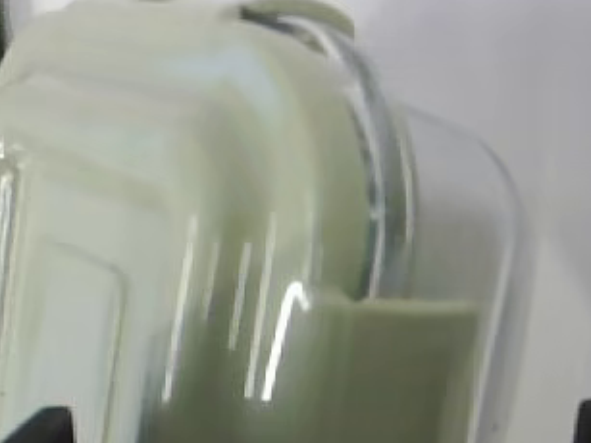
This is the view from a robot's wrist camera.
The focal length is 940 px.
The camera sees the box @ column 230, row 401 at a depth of 10.6 cm.
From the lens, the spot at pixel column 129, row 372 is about 12.0 cm away.
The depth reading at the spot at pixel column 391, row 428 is 10.5 cm.
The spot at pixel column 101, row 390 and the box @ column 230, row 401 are 2.8 cm apart.
